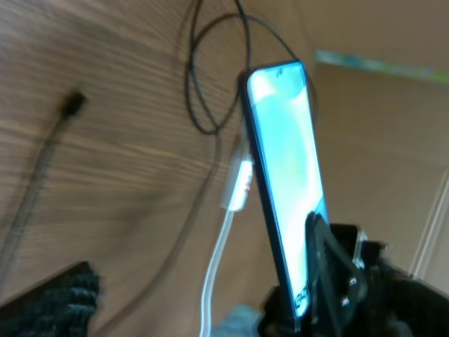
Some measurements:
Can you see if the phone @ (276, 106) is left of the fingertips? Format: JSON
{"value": false}

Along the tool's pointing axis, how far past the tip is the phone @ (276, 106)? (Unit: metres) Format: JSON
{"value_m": 0.101}

